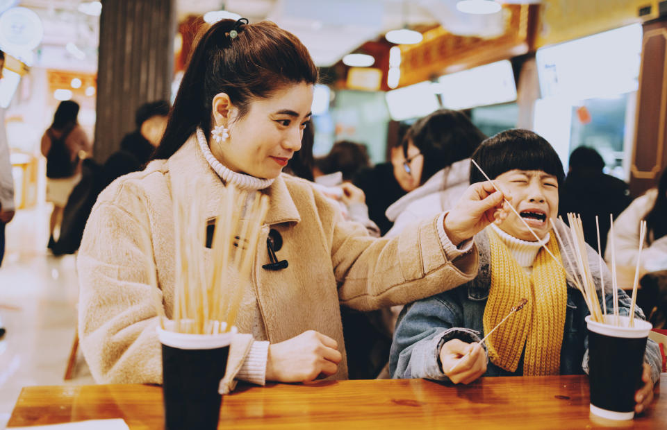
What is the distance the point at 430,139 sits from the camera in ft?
7.90

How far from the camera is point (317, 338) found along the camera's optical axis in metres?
1.10

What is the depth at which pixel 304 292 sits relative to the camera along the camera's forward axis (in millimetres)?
1382

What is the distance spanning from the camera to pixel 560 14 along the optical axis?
18.1ft

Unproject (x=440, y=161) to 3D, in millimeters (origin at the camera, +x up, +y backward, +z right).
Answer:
(222, -2400, 446)

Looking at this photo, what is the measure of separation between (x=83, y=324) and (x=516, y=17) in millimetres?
6070

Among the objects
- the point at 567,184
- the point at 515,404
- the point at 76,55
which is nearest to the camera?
the point at 515,404

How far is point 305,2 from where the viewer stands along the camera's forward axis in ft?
22.5

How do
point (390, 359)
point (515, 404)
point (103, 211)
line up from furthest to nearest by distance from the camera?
point (390, 359) → point (103, 211) → point (515, 404)

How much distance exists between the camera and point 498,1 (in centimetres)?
611

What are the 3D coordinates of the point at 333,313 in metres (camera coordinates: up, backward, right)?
(-0.25, -1.43, 0.00)

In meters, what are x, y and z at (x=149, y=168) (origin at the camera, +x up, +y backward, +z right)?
(0.11, -1.33, -0.43)

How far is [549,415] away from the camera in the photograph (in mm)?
938

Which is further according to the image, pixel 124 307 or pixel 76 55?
pixel 76 55

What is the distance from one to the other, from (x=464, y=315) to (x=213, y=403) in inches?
30.6

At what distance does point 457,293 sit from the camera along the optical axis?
1383 millimetres

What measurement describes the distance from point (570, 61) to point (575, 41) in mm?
182

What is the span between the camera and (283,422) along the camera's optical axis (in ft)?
2.79

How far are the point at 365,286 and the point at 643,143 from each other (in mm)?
4013

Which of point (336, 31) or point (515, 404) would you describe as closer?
point (515, 404)

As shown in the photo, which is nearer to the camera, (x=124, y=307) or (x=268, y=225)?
(x=124, y=307)

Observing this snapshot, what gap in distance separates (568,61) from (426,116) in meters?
3.61

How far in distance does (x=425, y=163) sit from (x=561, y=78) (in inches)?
148
